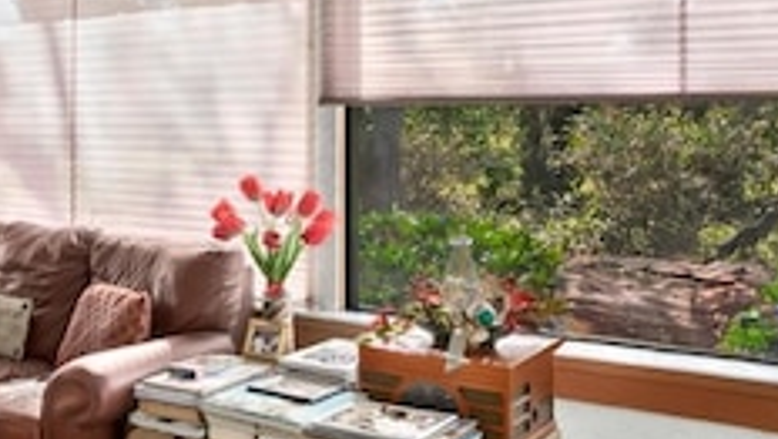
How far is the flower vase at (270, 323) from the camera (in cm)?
313.3
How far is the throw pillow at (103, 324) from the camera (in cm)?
334.2
